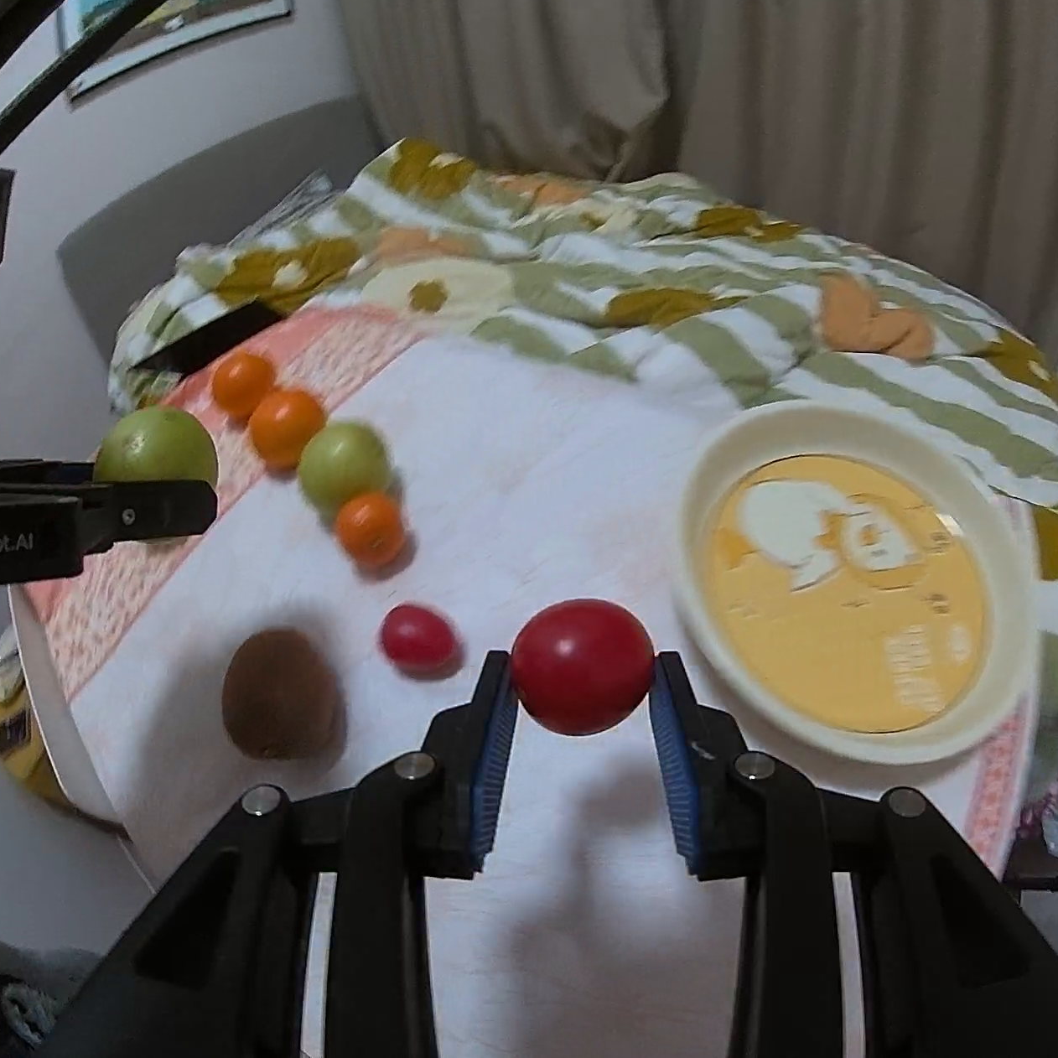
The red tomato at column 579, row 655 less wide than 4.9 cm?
Yep.
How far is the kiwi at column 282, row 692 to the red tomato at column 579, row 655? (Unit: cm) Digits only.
14.0
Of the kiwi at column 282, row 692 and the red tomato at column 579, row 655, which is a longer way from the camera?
kiwi
